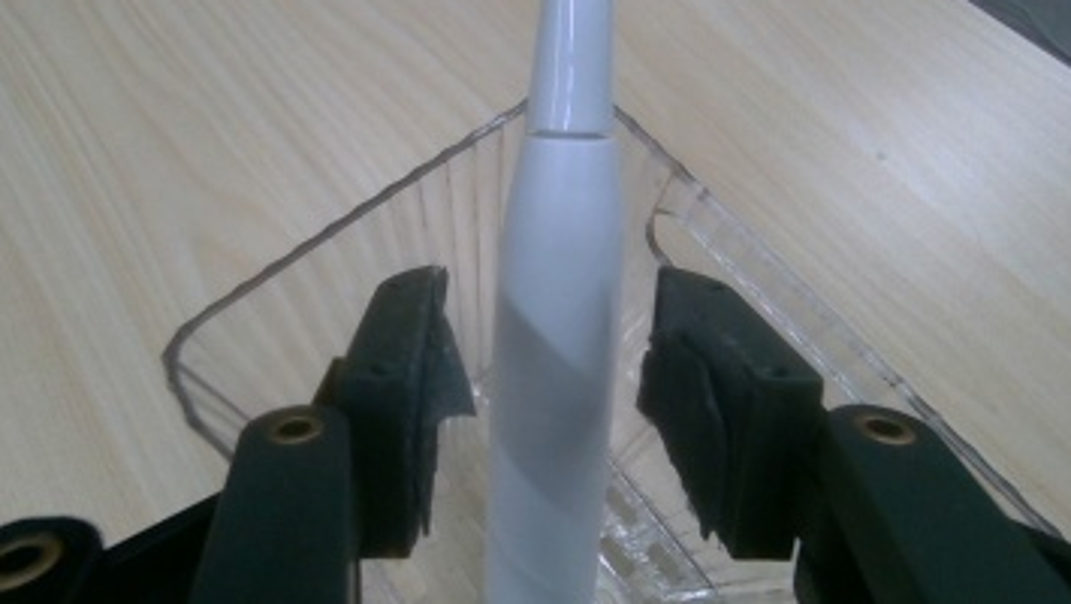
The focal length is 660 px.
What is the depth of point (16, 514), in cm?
19.3
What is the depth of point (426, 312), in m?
0.087
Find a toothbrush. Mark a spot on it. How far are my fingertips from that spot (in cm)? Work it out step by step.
Where the fingertips would meet: at (539, 313), depth ≈ 11.2 cm
Toothbrush: at (562, 231), depth ≈ 9.0 cm
Forward = object depth - fingertip depth = 9.0 - 11.2 = -2.2 cm
Right of the fingertips ≈ 0.1 cm
Down from the fingertips ≈ -1.3 cm
Straight-line distance = sqrt(forward^2 + right^2 + down^2) = sqrt((-2.2)^2 + 0.1^2 + (-1.3)^2) = 2.6 cm
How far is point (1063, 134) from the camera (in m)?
0.275
